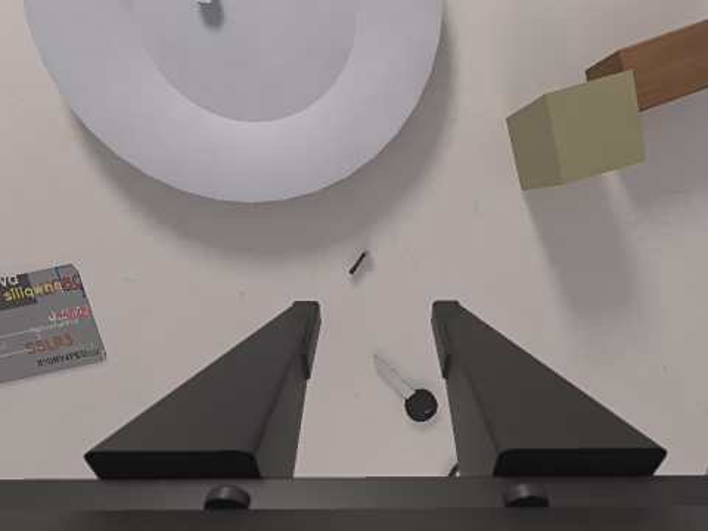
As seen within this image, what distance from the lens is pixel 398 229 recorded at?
0.639 feet

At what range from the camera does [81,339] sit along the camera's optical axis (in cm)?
20.1

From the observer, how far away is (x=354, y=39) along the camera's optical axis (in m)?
0.18

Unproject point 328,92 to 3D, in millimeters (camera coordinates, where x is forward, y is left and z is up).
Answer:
(181, 12, 87)

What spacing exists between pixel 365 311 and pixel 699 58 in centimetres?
20.4

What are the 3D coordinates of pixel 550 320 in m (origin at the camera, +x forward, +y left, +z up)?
(0.203, -0.117, -0.033)

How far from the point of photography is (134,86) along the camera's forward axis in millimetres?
175

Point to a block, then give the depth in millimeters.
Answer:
[682, 59], 158 millimeters

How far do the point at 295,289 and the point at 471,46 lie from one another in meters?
0.16

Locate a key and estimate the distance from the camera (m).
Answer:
(412, 396), 0.205 m

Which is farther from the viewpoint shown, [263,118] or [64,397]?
[64,397]

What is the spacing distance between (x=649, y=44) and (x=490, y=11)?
0.08 meters

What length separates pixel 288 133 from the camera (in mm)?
180

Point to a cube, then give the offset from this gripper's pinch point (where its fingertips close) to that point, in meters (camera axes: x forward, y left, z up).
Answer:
[577,133], offset (0.059, -0.092, 0.070)

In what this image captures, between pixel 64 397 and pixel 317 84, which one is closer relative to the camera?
pixel 317 84

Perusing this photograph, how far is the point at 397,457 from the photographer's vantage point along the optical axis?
21.4 centimetres

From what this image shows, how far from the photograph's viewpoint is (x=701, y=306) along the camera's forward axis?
20.3 cm

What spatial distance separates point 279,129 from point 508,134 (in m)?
0.12

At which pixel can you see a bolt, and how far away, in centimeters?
(359, 261), 19.4 centimeters

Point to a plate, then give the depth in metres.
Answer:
[241, 84], 0.180 metres

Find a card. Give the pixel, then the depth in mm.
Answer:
(6,329), 200 mm

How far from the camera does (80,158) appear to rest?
18.9 centimetres
